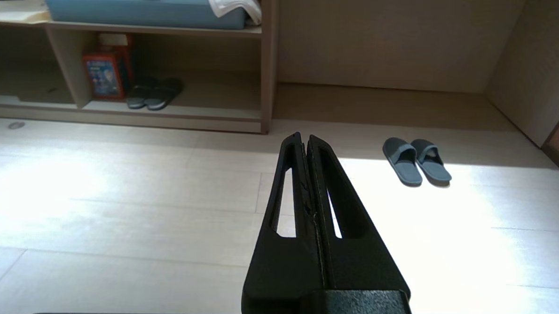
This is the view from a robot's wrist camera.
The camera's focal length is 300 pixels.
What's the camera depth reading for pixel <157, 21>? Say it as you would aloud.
One thousand ninety-three millimetres
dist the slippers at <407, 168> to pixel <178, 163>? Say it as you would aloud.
Eight hundred seventy-six millimetres
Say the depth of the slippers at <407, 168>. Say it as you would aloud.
One thousand one hundred fifty-five millimetres
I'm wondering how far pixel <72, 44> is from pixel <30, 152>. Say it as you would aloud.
Four hundred sixty-three millimetres
